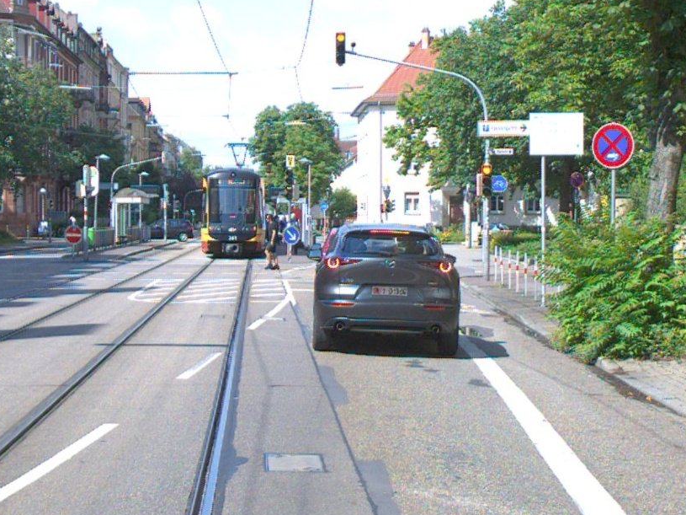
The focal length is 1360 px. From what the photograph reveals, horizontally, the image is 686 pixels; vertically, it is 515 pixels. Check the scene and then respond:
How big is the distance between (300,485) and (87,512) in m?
1.34

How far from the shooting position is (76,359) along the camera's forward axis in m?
15.2

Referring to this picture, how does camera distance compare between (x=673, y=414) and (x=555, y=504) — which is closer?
(x=555, y=504)

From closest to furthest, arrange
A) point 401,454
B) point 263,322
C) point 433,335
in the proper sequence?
point 401,454 < point 433,335 < point 263,322

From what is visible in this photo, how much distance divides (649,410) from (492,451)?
123 inches

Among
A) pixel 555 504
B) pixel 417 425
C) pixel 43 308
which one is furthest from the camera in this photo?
pixel 43 308

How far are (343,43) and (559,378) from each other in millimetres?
23722

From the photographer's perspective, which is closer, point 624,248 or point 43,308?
point 624,248

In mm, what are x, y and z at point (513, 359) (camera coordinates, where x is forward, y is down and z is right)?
(16516, 1175, 2064)

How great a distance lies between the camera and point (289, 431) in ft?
33.2

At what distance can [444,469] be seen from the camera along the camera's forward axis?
28.6ft

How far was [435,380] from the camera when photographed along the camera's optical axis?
45.1 ft

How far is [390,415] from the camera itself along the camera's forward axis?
11.1 meters

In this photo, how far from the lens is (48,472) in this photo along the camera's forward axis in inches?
330

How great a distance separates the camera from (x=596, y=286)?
1749cm

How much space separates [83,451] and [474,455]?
2625 millimetres

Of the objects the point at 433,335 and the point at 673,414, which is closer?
the point at 673,414

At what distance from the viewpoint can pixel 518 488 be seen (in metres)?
8.19

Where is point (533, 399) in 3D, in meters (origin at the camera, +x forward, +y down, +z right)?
(12.61, 1.25, 1.76)

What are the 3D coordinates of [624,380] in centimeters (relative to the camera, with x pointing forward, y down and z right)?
(1506, 129, 311)

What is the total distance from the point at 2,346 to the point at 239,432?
748cm

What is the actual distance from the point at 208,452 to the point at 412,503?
212cm

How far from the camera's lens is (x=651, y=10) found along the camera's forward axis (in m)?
16.9
